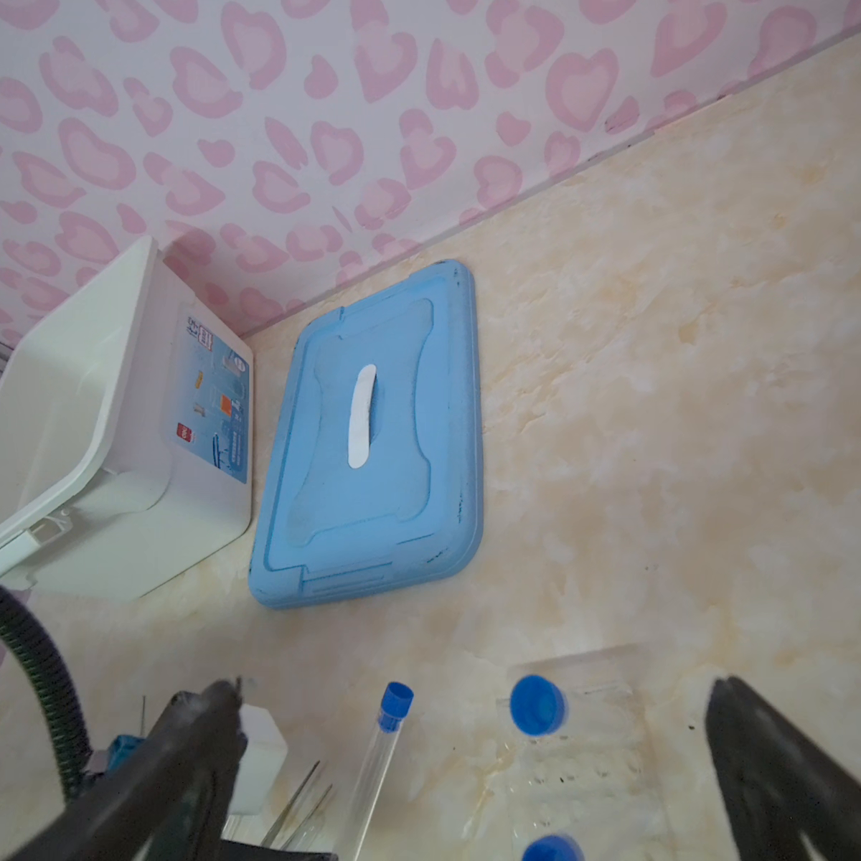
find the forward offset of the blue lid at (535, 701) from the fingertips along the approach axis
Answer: 1.6 in
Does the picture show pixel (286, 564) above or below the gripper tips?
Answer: above
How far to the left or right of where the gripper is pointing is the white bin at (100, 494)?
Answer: 11.5 in left
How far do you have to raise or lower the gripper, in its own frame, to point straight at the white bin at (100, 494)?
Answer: 5.0 in down
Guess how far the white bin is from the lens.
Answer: 15.2 in
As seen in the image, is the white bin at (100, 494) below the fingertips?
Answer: no
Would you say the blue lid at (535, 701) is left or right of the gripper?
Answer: right
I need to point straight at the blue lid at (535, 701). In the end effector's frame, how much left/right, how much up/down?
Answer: 0.9 in right, 2.2 in down
